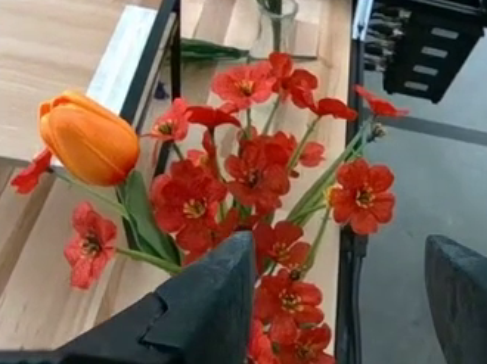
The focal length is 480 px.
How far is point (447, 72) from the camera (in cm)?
86.7
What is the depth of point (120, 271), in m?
0.466
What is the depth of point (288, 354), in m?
0.221
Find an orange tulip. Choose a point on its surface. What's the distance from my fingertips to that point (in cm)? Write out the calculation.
Where the fingertips would meet: pixel (347, 259), depth ≈ 11.0 cm
Orange tulip: pixel (90, 140), depth ≈ 19.5 cm
Forward = object depth − fingertip depth = 19.5 − 11.0 = 8.5 cm
Right of the fingertips ≈ -9.7 cm
Down from the fingertips ≈ -3.3 cm
Total distance = √(forward² + right² + down²) = √(8.5² + (-9.7)² + (-3.3)²) = 13.3 cm
